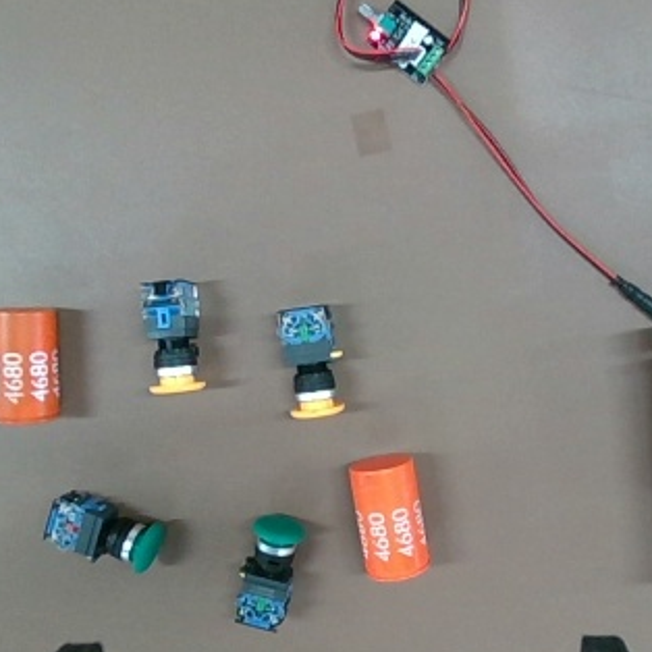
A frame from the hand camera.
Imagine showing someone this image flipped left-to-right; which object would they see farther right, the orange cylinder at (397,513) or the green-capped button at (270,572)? The green-capped button
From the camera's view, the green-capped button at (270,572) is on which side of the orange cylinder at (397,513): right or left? Left
